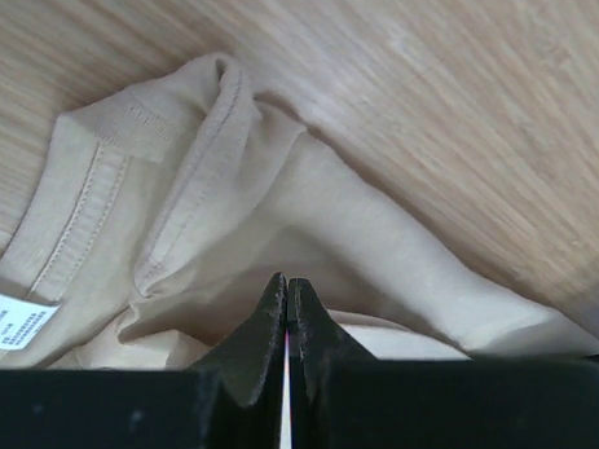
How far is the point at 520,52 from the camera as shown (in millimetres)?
179

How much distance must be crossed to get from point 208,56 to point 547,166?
6.10 inches

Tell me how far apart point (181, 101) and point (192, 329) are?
115 mm

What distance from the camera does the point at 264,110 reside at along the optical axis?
0.162 metres

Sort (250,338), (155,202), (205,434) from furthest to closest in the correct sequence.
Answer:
(155,202)
(250,338)
(205,434)

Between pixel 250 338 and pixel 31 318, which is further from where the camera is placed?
pixel 31 318

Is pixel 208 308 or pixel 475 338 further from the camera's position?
pixel 475 338

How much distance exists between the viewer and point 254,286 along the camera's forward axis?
217mm

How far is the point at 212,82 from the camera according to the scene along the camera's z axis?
0.144 m

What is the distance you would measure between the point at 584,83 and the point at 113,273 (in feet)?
0.646

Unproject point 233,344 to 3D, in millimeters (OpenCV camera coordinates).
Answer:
(-12, 22, 93)

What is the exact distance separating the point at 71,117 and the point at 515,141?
16.5 centimetres

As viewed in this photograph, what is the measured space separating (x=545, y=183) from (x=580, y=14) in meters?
0.076

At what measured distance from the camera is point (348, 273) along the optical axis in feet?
0.730

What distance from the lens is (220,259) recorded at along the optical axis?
201 mm

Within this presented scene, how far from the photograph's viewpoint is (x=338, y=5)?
6.04 inches

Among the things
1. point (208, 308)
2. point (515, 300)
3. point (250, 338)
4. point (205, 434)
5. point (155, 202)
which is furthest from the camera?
point (515, 300)

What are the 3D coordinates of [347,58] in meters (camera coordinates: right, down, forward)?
(0.016, -0.054, 0.165)

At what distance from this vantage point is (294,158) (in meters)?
0.171

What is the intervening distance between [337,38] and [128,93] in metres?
0.066

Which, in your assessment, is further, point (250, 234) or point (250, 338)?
point (250, 234)

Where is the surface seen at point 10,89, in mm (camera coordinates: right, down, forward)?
(-84, -39, 147)

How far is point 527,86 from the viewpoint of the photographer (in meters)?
0.189
